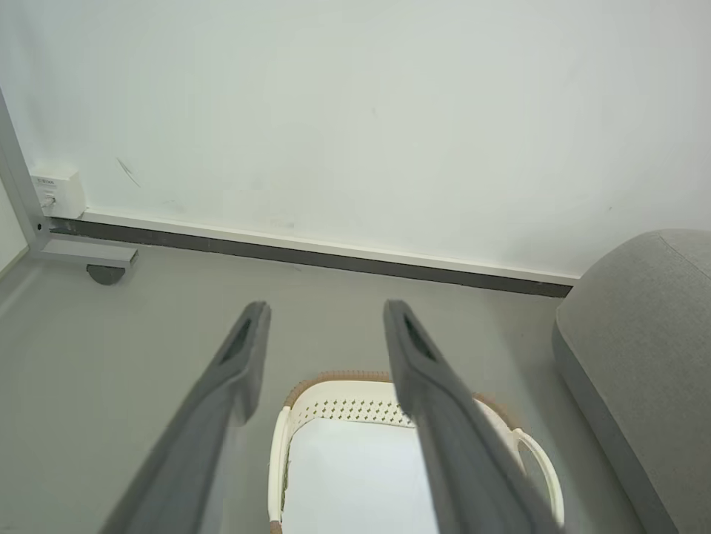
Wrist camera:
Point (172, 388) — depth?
about 54.6 cm

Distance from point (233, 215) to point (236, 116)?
about 21.1 cm

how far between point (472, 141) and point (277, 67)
about 38.7 cm

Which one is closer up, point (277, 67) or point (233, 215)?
point (277, 67)

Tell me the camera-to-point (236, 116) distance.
about 66.3 cm

